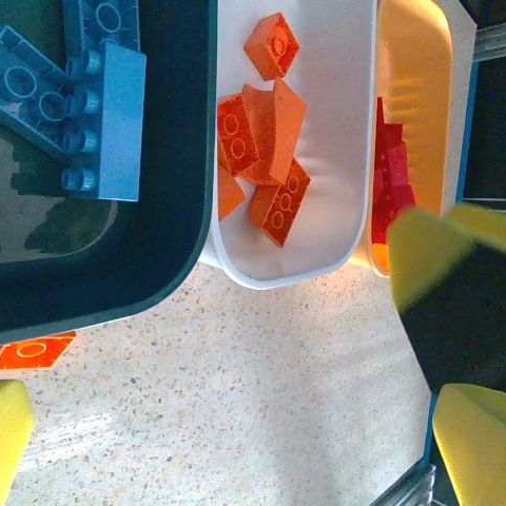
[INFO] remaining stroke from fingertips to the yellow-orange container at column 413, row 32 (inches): 15.0
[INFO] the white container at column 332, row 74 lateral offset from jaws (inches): right 3.0
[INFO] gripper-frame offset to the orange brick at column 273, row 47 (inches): right 1.1, up 2.8, forward 10.2
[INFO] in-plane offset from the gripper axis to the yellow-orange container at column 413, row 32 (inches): right 6.8, up 3.3
